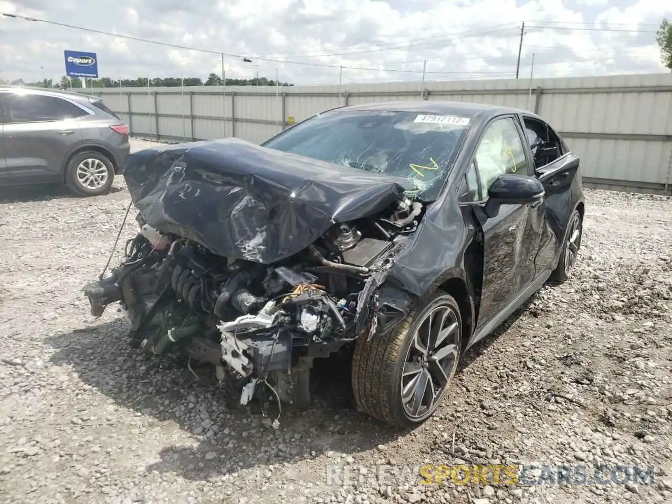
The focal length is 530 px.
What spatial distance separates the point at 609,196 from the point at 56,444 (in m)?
11.0

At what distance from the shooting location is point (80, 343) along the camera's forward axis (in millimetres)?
3701

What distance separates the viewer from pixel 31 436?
107 inches

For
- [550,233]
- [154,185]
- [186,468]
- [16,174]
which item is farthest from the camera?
[16,174]

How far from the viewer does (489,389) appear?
3359mm

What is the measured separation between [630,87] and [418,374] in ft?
36.6

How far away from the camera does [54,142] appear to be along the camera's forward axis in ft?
27.9

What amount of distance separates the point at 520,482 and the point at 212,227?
198 cm

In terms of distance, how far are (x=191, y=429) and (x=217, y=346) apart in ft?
1.62

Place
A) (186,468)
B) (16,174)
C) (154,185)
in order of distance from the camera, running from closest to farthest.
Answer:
(186,468)
(154,185)
(16,174)

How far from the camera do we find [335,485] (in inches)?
97.8

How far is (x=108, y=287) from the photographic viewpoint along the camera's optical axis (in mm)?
3285

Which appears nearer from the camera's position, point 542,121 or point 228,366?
point 228,366

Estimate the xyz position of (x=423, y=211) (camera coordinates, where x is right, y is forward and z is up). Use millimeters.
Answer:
(480, 2920, 221)

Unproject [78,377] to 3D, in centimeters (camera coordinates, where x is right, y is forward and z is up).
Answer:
(-158, 327, -77)

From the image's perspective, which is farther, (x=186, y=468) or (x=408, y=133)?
(x=408, y=133)

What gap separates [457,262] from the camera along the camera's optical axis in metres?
2.88

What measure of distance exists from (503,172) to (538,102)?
402 inches

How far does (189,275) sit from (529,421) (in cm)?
208

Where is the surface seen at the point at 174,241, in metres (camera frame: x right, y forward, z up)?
(-0.96, 3.15, 0.06)

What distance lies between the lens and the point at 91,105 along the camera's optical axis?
9.16m

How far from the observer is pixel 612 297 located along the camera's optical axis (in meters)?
4.94
